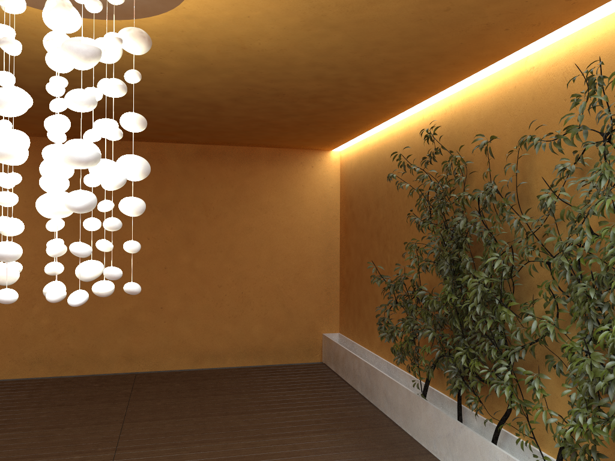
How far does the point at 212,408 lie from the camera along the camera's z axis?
5.44m

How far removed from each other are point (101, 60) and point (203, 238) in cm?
463

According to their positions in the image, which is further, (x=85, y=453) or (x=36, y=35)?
(x=85, y=453)

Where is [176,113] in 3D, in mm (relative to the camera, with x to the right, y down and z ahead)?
(-1318, -1173, 5349)

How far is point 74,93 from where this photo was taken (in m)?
2.04

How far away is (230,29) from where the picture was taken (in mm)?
3165

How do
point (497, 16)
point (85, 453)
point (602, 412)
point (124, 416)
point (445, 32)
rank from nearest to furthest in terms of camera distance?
point (602, 412), point (497, 16), point (445, 32), point (85, 453), point (124, 416)

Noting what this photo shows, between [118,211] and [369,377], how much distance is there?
3790 millimetres

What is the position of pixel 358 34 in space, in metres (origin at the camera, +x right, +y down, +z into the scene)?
(0.31, -1.19, 3.23)

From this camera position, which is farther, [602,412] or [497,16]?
[497,16]

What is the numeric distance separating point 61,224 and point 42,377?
16.8ft

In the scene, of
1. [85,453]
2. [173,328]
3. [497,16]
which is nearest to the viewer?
[497,16]

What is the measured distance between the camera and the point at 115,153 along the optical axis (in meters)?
6.88

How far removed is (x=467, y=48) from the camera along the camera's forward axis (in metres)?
3.47

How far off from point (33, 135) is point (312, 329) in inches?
173

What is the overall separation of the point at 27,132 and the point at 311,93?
3818 mm

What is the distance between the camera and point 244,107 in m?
5.06

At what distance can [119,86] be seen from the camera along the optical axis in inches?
89.3

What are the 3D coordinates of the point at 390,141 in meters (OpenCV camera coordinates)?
(0.91, -0.97, 5.85)

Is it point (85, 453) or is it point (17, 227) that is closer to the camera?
point (17, 227)

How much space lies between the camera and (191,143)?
7088 millimetres

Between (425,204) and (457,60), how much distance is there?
1304 millimetres

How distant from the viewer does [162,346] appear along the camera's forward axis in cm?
699
